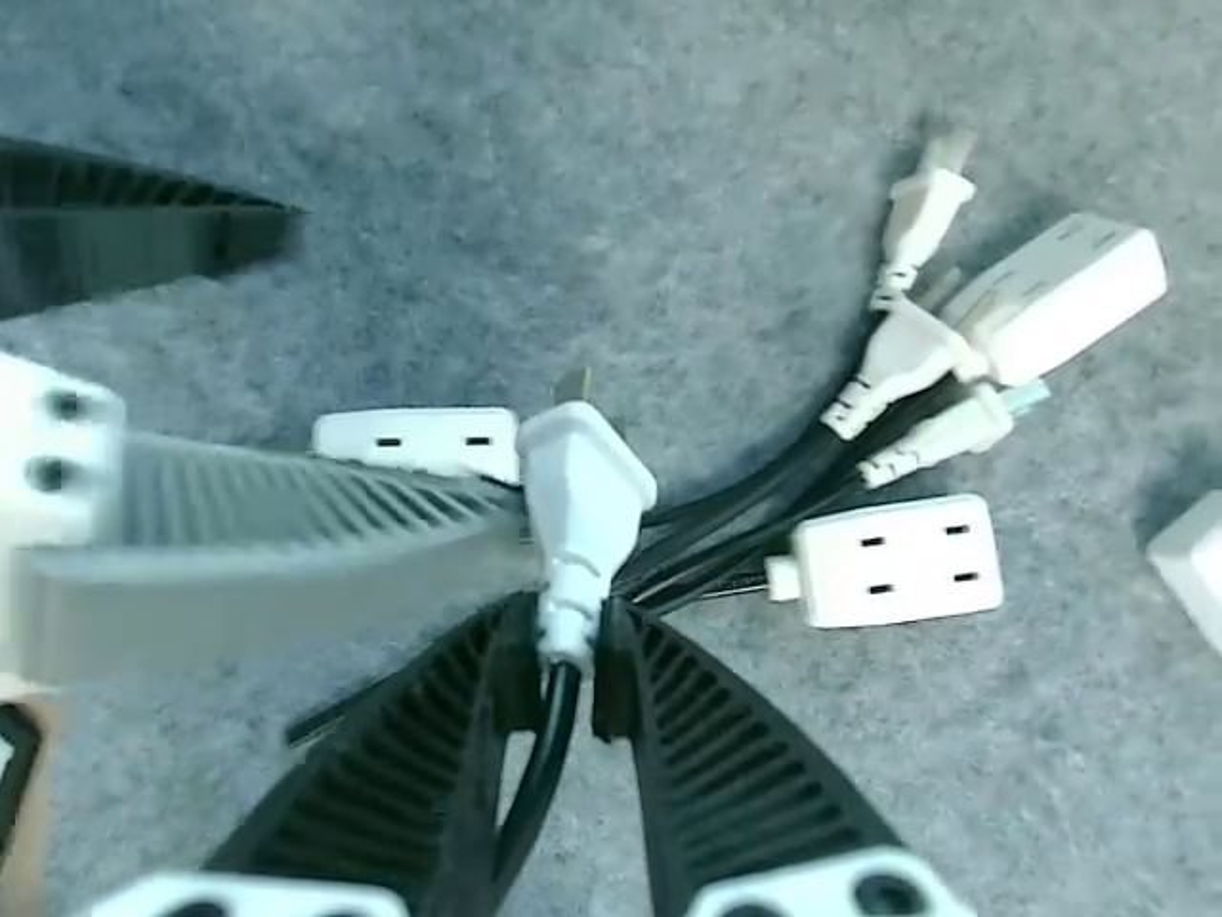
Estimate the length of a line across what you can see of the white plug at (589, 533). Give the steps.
Actual size ~ 1.8 cm
Edge pixels: (533, 539), (637, 528)
Size in pixels = sqrt((637 - 533)**2 + (539 - 528)**2) = 105 px
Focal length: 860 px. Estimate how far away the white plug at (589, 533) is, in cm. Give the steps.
Depth = focal length * actual size / size in pixels = 860 * 1.8 / 105 = 14.7 cm
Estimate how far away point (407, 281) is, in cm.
24.5
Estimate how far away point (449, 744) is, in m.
0.098
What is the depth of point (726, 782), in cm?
9.2
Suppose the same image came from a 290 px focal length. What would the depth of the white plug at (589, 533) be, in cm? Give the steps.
Depth = focal length * actual size / size in pixels = 290 * 1.8 / 105 = 5.0 cm
